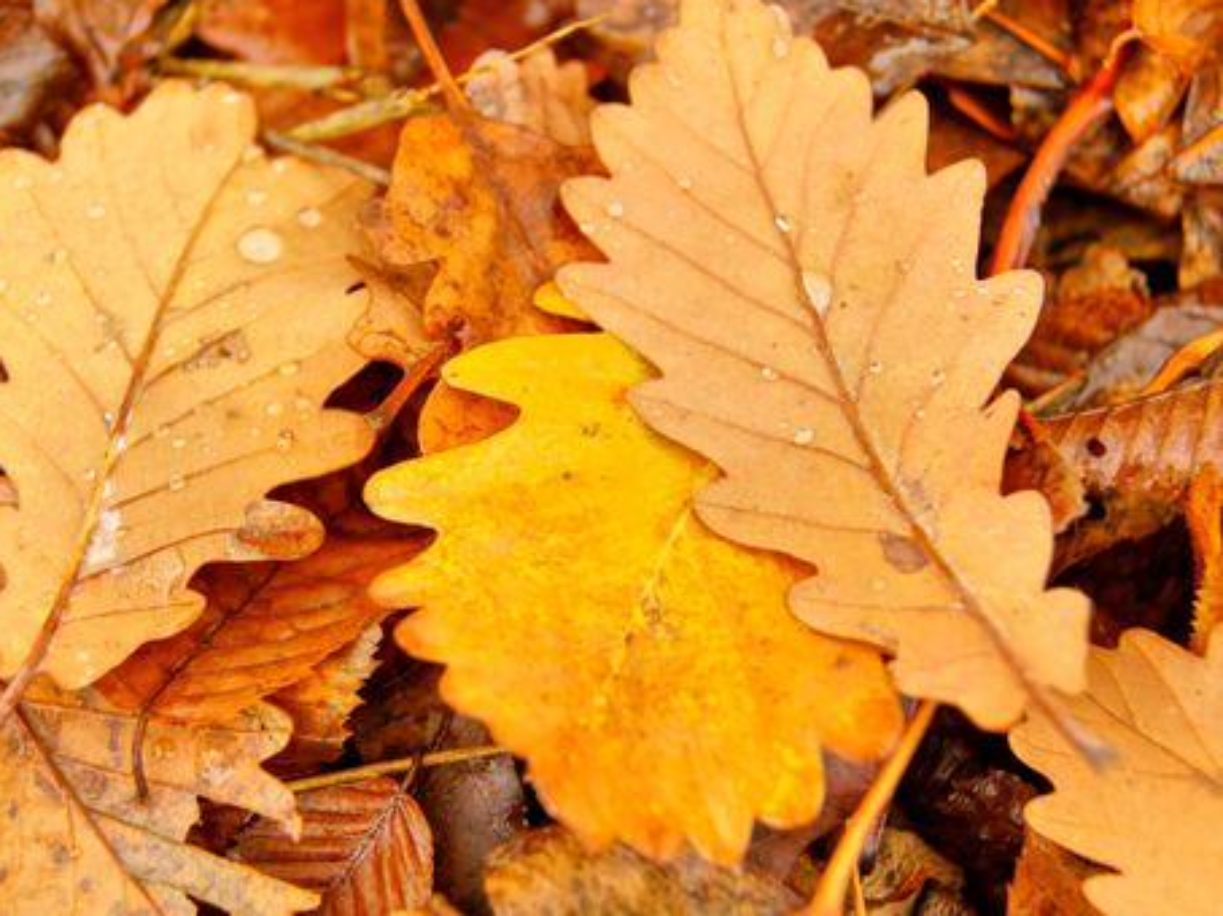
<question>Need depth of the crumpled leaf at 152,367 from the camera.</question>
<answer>around 0.31 meters</answer>
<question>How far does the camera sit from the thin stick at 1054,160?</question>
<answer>around 0.34 meters</answer>
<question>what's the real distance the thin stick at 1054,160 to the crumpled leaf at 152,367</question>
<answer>around 0.13 meters</answer>
